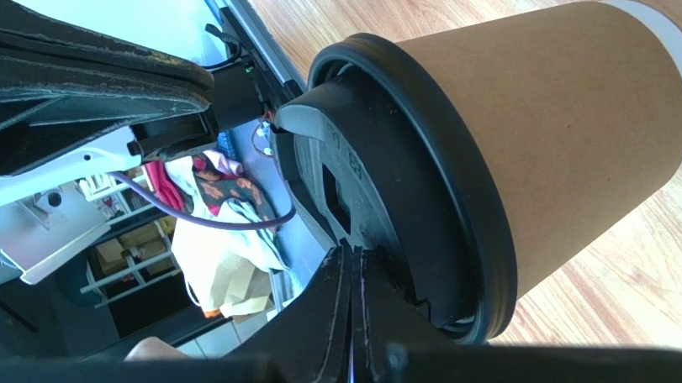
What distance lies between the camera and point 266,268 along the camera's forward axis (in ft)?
3.255

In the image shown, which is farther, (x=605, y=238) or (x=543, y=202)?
(x=605, y=238)

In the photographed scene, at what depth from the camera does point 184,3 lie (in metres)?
0.820

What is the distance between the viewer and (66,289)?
474.2cm

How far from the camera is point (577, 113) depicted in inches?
4.98

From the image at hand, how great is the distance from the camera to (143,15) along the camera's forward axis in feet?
2.657

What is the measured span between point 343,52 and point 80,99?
7.4 centimetres

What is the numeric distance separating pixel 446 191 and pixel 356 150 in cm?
2.1

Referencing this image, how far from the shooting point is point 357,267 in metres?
0.123

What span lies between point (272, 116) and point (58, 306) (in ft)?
16.005

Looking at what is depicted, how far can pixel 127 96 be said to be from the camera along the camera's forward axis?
0.146 m

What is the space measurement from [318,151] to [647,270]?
0.139m

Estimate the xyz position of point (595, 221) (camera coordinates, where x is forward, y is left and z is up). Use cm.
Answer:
(13.4, -6.4, -0.7)

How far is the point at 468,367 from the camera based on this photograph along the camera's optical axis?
1.31 inches

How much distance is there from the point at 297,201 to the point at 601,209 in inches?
3.55

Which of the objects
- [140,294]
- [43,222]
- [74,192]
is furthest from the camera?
[140,294]

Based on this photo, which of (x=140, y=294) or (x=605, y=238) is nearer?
(x=605, y=238)

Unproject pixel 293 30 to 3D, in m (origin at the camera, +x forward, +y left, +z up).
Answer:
(0.445, 0.039, 0.132)

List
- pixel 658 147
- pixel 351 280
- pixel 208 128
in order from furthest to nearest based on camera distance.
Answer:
pixel 208 128 > pixel 658 147 > pixel 351 280

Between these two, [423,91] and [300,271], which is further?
[300,271]

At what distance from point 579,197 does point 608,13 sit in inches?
2.33

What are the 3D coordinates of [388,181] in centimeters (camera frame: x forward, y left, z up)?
(11.5, -1.0, 0.2)

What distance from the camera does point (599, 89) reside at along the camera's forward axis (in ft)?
0.429
